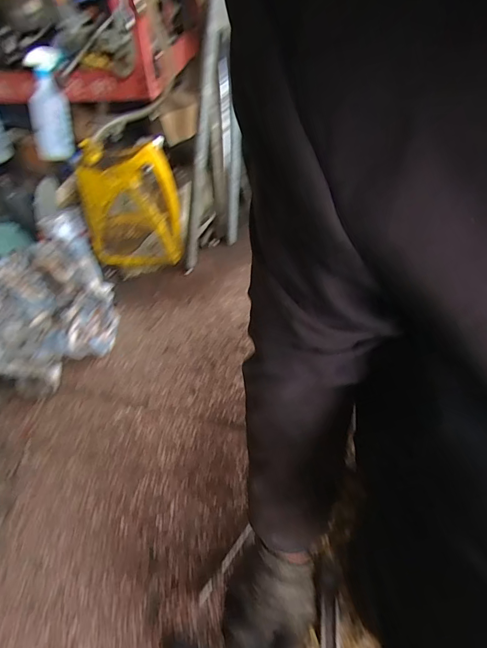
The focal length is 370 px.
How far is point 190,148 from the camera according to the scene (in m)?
1.049

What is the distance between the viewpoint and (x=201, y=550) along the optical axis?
499 millimetres

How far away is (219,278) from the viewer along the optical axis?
36.93 inches

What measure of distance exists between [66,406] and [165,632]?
15.57 inches

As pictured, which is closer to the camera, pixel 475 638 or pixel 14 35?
pixel 475 638

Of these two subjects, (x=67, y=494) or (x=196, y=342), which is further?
(x=196, y=342)

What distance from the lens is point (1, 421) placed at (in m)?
0.636

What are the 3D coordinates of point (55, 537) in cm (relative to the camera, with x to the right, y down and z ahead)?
(-27.7, 31.4, 50.7)

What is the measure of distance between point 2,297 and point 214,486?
59.9cm

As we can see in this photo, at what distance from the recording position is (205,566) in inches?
19.18

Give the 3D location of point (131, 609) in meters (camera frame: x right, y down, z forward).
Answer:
(-0.144, 0.364, 0.449)

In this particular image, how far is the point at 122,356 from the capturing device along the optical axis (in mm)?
751

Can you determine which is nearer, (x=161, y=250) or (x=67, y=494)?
(x=67, y=494)

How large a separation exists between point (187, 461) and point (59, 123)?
2.562ft

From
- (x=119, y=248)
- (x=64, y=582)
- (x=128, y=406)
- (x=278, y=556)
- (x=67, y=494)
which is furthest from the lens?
(x=119, y=248)

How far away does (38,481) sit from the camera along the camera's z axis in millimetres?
563

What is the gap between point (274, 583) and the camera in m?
0.346

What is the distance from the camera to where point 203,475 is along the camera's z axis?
22.59 inches

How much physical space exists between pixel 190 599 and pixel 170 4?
4.046ft

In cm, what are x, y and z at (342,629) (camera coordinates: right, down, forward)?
(11.6, 36.7, 44.8)

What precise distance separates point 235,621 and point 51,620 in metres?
0.274

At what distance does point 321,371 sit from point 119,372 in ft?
1.747

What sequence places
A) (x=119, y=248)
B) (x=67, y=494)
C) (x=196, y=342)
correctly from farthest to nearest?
(x=119, y=248), (x=196, y=342), (x=67, y=494)
